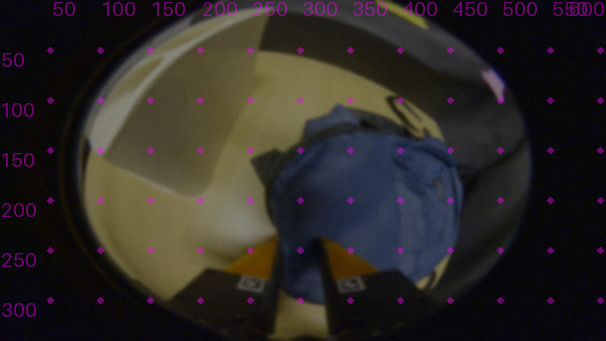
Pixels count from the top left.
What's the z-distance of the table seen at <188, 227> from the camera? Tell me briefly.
It's about 5.2 inches away.
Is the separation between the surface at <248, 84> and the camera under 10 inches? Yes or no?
yes
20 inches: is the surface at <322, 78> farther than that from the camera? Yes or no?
no
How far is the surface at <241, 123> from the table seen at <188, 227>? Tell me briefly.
The distance is about 6.6 inches.
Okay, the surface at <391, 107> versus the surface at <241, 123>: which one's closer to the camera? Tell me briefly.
Closer: the surface at <241, 123>
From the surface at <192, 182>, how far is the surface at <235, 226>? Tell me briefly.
About 2.9 inches, straight-line.
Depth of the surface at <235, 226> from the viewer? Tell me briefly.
It's about 5.9 inches away.
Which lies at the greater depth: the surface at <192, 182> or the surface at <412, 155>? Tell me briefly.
the surface at <412, 155>
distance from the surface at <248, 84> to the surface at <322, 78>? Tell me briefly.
~7.1 inches
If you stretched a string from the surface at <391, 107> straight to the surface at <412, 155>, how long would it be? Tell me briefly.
About 7.4 inches apart.
